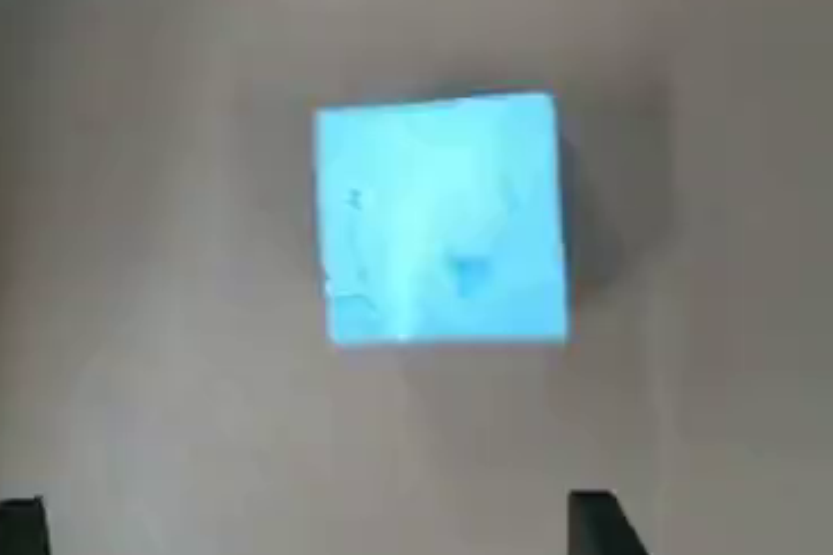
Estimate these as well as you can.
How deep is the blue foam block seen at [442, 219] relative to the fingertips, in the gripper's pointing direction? Ignoring sideways offset, the blue foam block seen at [442, 219] is ahead of the fingertips along the gripper's axis by 2.5 inches.
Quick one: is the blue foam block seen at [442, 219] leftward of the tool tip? No
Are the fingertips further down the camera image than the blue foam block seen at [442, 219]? Yes.
